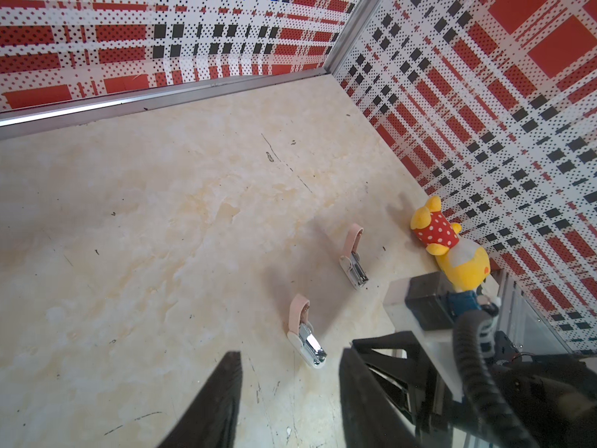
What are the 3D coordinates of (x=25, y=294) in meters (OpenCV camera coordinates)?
(-0.270, 0.065, 0.242)

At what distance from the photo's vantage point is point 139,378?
0.258 meters

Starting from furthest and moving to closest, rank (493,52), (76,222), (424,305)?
(493,52)
(76,222)
(424,305)

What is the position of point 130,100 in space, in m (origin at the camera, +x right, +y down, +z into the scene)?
(-0.272, -0.187, 0.398)

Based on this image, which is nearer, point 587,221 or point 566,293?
point 587,221

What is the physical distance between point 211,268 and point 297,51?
557 mm

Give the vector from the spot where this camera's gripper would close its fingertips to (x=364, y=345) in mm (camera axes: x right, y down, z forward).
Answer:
(77, 76, 190)

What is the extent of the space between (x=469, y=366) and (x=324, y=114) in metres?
0.599

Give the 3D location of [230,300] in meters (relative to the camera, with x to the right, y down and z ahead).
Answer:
(-0.091, 0.094, 0.334)

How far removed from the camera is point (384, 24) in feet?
2.125

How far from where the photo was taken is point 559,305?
685 mm

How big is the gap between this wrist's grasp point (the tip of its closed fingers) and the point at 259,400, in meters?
0.260

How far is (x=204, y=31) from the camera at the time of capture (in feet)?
1.421

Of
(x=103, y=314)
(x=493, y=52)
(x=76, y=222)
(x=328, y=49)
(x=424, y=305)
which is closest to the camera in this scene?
(x=424, y=305)

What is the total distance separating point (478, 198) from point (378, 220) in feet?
1.116

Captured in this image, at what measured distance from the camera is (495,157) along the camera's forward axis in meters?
0.626

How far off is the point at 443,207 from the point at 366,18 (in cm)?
52.7

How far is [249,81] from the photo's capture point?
1.820 feet

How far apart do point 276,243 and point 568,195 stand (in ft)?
2.168

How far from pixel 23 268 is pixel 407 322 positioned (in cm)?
37.1

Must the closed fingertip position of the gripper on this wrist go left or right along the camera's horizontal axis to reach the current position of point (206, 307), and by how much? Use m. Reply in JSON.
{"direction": "left", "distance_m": 0.113}

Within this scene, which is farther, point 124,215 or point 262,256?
point 262,256

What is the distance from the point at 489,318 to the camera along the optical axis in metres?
0.176

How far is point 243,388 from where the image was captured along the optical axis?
0.986 feet

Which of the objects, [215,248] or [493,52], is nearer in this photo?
[215,248]

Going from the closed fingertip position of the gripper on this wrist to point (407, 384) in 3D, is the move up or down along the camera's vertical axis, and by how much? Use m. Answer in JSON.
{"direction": "down", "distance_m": 0.082}

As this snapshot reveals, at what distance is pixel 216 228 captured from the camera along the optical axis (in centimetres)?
36.6
